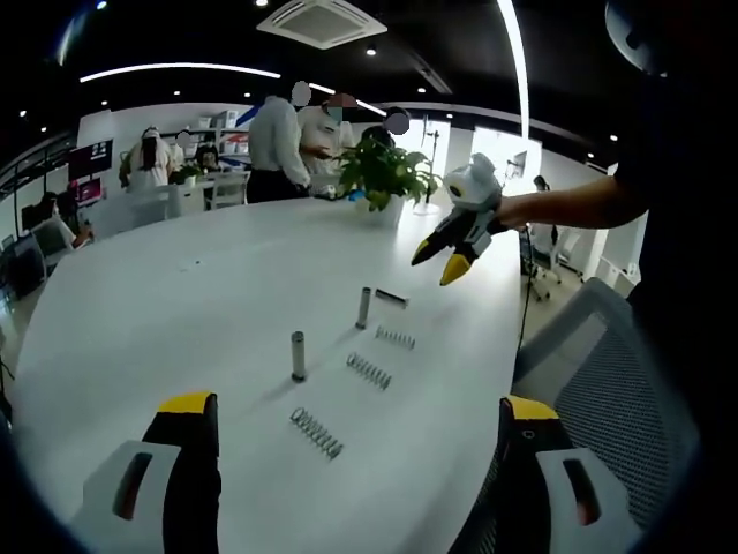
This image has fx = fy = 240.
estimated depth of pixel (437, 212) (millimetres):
1502
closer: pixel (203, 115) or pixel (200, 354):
pixel (200, 354)
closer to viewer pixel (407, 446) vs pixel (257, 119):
pixel (407, 446)
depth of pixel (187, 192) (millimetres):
1961
